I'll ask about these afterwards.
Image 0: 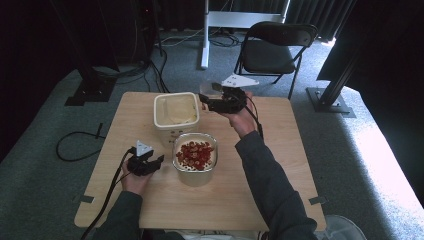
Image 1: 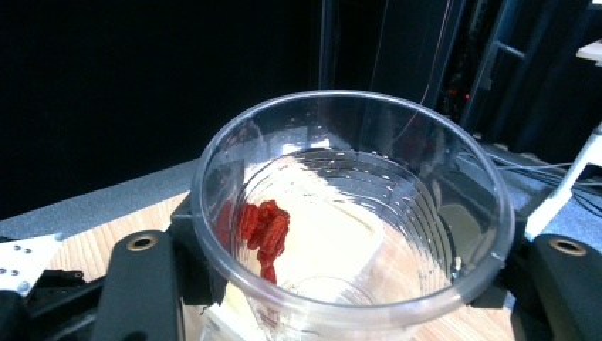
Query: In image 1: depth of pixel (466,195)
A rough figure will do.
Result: around 89 millimetres
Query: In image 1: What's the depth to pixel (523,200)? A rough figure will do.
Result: around 1499 millimetres
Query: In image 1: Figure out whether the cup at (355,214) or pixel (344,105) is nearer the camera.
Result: pixel (344,105)
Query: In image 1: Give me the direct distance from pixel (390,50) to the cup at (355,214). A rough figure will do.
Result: around 1261 millimetres
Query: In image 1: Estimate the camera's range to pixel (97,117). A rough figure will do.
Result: around 1065 millimetres
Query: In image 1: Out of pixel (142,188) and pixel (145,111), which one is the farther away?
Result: pixel (142,188)
